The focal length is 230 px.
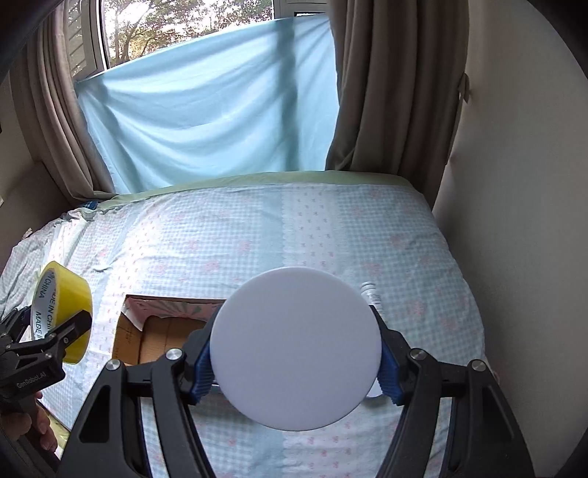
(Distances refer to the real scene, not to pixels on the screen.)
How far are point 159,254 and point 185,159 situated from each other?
60.2 cm

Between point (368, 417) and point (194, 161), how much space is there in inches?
47.65

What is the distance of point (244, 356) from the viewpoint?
3.05 inches

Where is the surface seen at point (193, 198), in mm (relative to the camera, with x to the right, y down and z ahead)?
(-380, -202, 769)

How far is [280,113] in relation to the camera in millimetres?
835

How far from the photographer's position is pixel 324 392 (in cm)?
7.1

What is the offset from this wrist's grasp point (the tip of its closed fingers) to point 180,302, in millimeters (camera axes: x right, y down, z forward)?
(-246, 71, 302)

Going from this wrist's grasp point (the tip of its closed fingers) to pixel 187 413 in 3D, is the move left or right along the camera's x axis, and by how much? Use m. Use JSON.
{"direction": "left", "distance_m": 0.034}

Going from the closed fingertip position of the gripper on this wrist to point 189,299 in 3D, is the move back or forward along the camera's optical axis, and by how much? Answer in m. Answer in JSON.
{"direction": "forward", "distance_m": 0.301}

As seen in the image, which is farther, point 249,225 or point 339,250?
point 249,225

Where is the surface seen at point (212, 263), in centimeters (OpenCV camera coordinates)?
(-22.7, 3.1, 59.6)

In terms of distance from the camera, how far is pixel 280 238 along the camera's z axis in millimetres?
639

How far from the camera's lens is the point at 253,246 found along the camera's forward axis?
62.7 centimetres

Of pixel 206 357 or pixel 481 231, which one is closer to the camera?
pixel 206 357

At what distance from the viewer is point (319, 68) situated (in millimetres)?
667

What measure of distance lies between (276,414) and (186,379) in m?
0.035

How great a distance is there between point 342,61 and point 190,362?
83.1cm

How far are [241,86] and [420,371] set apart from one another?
1.013 metres

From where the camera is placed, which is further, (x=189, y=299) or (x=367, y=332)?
(x=189, y=299)

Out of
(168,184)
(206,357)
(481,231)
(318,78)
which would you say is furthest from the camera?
(168,184)

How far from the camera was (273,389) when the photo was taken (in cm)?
7.2

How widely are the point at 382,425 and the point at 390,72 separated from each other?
94.9cm

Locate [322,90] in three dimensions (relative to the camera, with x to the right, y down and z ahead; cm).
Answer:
(11.3, -66.2, 74.7)

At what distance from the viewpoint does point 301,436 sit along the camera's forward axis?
331mm

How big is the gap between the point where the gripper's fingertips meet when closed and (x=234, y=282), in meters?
0.457

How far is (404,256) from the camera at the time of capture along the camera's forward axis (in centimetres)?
57.4

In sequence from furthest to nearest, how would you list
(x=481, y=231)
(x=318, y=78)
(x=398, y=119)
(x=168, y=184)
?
1. (x=168, y=184)
2. (x=318, y=78)
3. (x=398, y=119)
4. (x=481, y=231)
